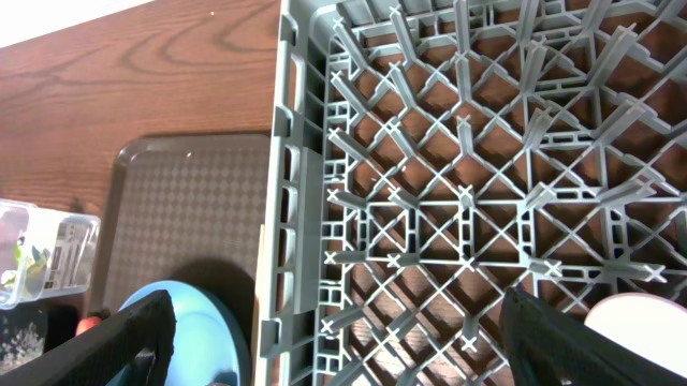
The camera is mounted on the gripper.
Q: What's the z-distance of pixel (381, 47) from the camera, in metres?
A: 0.38
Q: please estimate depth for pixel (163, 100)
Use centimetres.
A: 52
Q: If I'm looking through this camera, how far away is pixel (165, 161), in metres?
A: 0.49
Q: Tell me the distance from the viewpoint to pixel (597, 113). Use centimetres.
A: 29
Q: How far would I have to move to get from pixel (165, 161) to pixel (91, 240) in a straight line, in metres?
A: 0.16
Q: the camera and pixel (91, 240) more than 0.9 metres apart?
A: No
